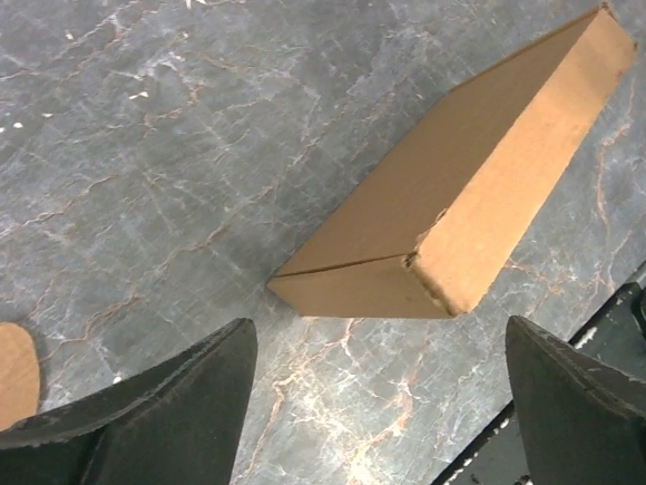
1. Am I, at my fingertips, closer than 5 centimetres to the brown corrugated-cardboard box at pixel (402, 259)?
Yes
